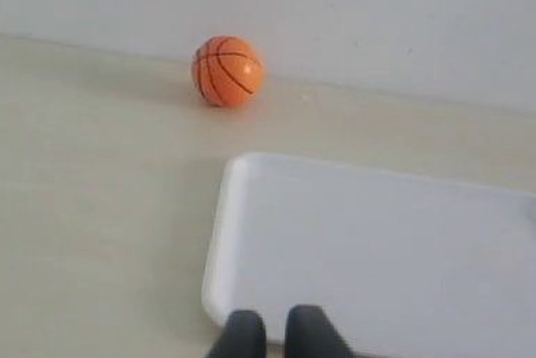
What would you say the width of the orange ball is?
The orange ball: about 62 millimeters.
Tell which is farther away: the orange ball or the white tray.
The orange ball sits farther back.
